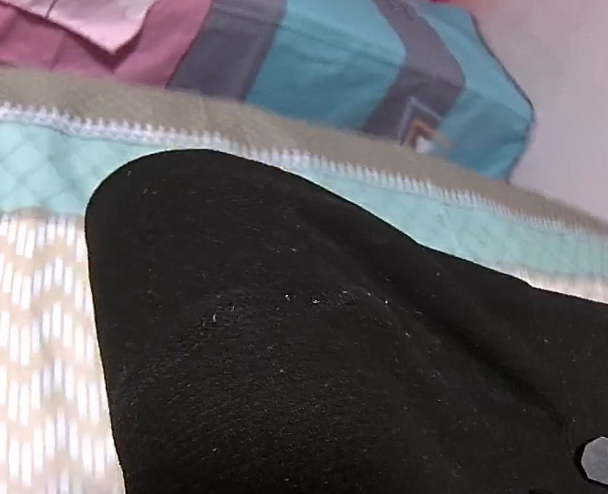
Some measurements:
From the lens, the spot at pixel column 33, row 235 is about 12.3 in away.
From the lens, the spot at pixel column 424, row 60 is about 39.3 in away.
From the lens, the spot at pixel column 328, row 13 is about 35.5 in away.
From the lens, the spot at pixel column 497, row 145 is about 45.8 in away.
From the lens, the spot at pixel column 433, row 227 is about 20.2 in away.
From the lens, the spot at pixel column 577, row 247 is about 25.8 in away.
